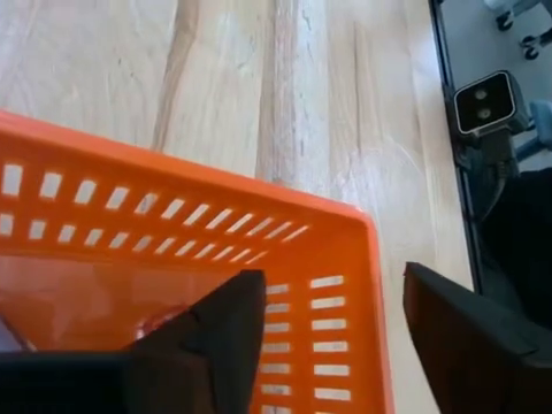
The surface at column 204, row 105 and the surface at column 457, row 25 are 311.6 cm apart.
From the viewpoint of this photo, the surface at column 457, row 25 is 265.6 cm away.
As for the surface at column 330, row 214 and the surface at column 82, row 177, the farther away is the surface at column 330, row 214.
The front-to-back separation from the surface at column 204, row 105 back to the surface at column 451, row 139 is 13.4 cm.
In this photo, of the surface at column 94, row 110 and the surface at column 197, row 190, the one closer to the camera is the surface at column 197, row 190.
